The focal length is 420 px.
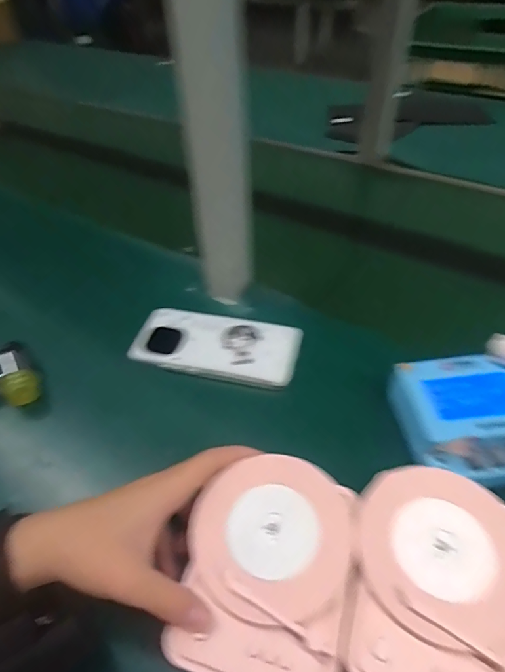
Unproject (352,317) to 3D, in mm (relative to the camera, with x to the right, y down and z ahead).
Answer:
(144, -26, 608)

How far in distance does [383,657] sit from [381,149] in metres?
0.734

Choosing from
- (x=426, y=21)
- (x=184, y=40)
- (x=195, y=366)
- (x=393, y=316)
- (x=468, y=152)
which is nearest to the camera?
(x=184, y=40)

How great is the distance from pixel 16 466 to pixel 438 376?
455 mm

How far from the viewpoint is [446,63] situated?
1.169m

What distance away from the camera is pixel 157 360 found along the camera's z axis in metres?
0.423

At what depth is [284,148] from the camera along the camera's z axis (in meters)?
0.668

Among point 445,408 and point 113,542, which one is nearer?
point 113,542

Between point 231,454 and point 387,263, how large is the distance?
0.407m

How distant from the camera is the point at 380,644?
23.1 cm

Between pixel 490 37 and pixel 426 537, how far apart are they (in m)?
1.694

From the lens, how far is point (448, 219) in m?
0.883

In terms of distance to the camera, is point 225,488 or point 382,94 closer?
point 225,488

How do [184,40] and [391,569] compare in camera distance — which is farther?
[184,40]

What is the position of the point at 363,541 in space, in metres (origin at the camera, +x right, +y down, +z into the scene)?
(0.069, 0.129, 0.265)

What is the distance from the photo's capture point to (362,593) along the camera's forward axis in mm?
248

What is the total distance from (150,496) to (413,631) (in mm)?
171

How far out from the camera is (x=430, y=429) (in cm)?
32.1

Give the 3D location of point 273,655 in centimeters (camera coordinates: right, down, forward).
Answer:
(1.2, 17.6, 23.1)

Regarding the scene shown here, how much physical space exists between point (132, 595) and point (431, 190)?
86.9 centimetres

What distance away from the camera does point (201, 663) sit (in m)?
0.229

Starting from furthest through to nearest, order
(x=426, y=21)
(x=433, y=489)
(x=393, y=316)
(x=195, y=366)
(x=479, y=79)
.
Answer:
(x=426, y=21) > (x=479, y=79) > (x=393, y=316) > (x=195, y=366) > (x=433, y=489)

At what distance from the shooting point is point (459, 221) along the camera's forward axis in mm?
882
